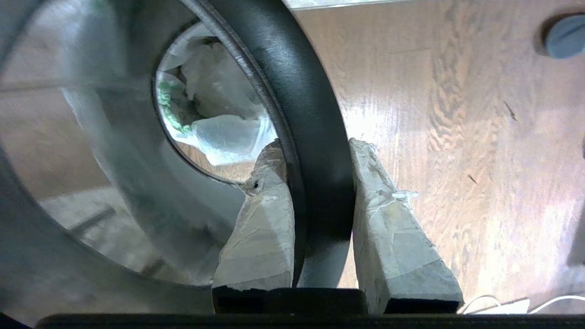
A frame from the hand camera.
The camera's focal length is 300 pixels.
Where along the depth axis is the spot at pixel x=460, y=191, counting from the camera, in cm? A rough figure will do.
96
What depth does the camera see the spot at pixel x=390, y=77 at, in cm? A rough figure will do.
80
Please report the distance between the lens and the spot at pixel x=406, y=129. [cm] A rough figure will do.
86
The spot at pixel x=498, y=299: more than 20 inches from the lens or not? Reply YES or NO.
YES
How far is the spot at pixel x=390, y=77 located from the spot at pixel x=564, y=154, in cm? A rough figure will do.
70
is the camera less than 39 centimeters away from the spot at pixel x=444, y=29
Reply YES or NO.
NO
